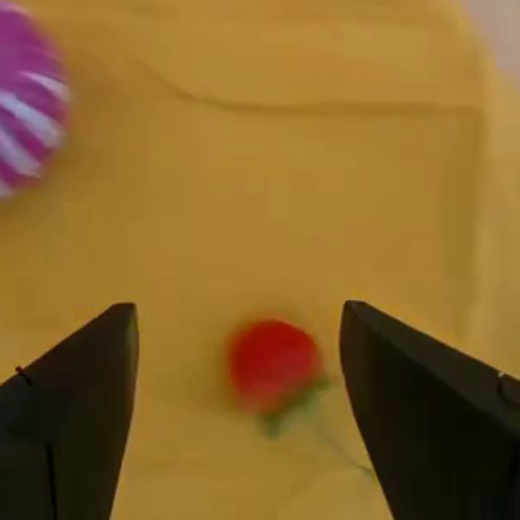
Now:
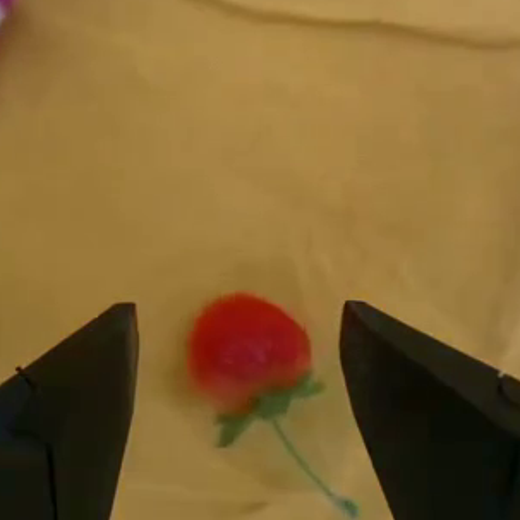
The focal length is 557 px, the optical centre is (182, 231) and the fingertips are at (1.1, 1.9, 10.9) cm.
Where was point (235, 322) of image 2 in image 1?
[262, 339]
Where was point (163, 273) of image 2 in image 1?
[199, 308]
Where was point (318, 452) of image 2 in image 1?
[340, 436]
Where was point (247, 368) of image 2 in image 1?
[276, 373]
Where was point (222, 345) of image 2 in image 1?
[254, 358]
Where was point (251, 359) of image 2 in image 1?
[278, 367]
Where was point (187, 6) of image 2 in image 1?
[190, 107]
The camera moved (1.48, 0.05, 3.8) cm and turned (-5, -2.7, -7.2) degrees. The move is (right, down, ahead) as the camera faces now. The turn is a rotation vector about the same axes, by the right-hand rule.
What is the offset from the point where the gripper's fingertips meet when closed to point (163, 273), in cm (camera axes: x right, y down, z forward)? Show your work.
Same point in image 1: (199, 308)
Lens distortion: small
Corrected for the turn = (199, 308) rotated by (5, 2.7, 7.2) degrees = (218, 262)
Disparity in x = 218 − 163 = 55 px
Pixels from centre = 218 − 182 = 36 px
Depth = (focal length × move right − pixels from centre × move ahead) / disparity = (557 × 1.48 − 36 × 3.8) / 55 = (824.36 − 136.8) / 55 = 687.56 / 55 = 12.5 cm
Right of the camera = (x − centre x) × depth / focal length = (163 − 182) × 12.5 / 557 = -0.4 cm
Down from the camera = (y − centre y) × depth / focal length = (273 − 231) × 12.5 / 557 = 0.9 cm
Offset = (right, down, depth) − fingertips = (-0.4, 0.9, 12.5) − (1.1, 1.9, 10.9) = (-1.5, -1.0, 1.6) cm
Between the fingers? no
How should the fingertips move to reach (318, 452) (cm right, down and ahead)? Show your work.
Same point in image 1: (340, 436)
Lens distortion: small
Corrected for the turn = (340, 436) rotated by (5, 2.7, 7.2) degrees = (340, 404)
Disparity in y = 404 − 452 = -48 px
Pixels from centre = 404 − 231 = 173 px
Depth = (focal length × move down − pixels from centre × move ahead) / disparity = (557 × 0.05 − 173 × 3.8) / (-48) = (27.85 − 657.4) / (-48) = -629.55 / (-48) = 13.1 cm
Right of the camera = (x − centre x) × depth / focal length = (318 − 182) × 13.1 / 557 = 3.2 cm
Down from the camera = (y − centre y) × depth / focal length = (452 − 231) × 13.1 / 557 = 5.2 cm
Offset = (right, down, depth) − fingertips = (3.2, 5.2, 13.1) − (1.1, 1.9, 10.9) = (2.1, 3.3, 2.2) cm
Between the fingers? no
